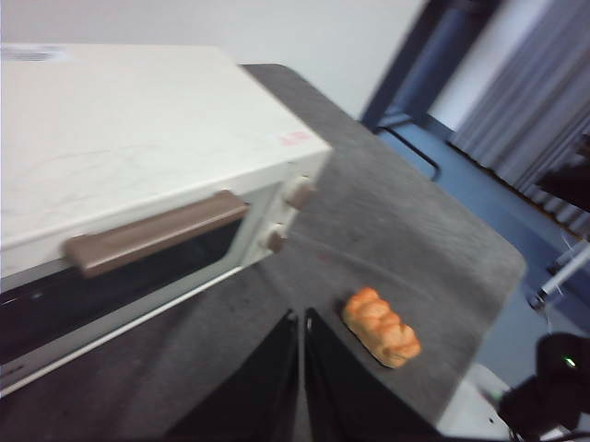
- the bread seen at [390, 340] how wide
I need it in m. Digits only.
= 0.06
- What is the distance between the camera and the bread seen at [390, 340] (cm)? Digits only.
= 51
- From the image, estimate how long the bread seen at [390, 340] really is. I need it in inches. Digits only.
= 4
